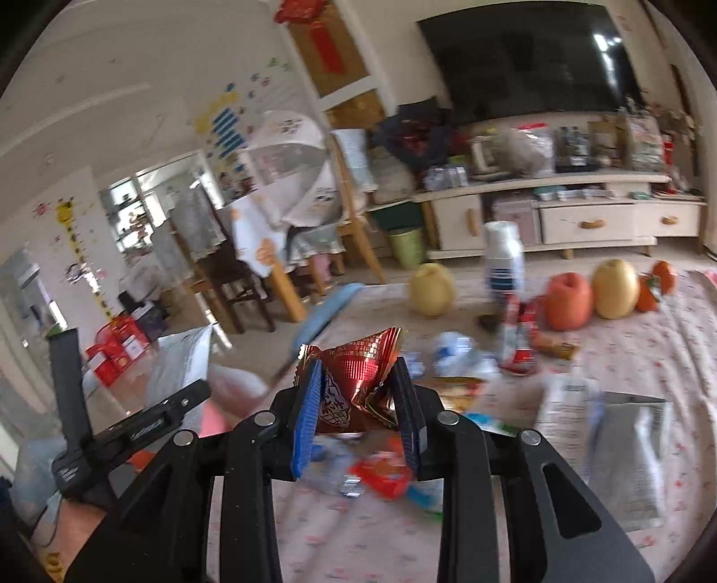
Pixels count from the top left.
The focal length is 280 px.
(1) The point at (464, 120) closer than the point at (166, 142)? Write 1 for yes and 0 for no.
Solution: 1
(2) distance camera the point at (460, 204)
Measure in centimeters.
Solution: Approximately 124.5 centimeters.
(3) How far does the camera sit from the point at (259, 271) (centimeters)?
Solution: It's about 138.2 centimeters away.
(4) How far back from the lens is the point at (407, 69) (centimeters)?
Solution: 115.9 centimeters, roughly.
